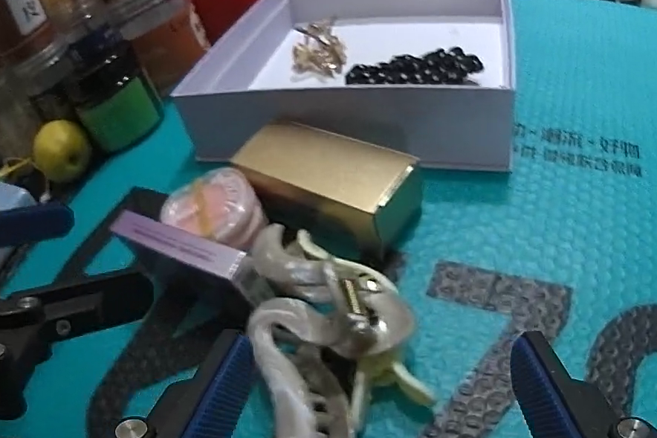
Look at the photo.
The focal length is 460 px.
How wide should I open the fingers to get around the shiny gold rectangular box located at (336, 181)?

5 cm

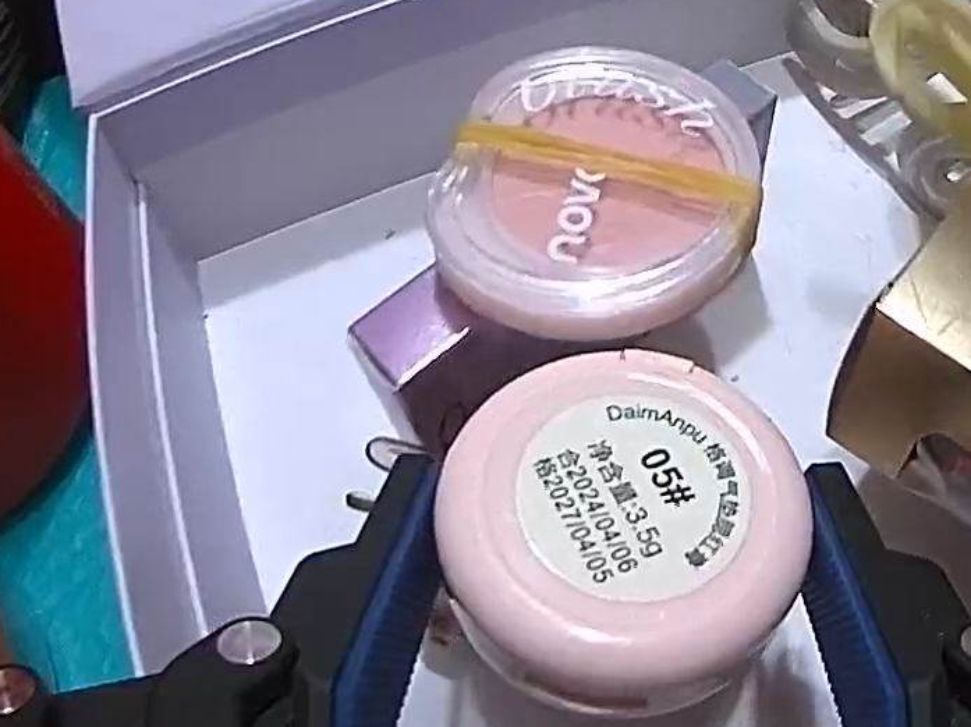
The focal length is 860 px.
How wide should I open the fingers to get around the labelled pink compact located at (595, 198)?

5 cm

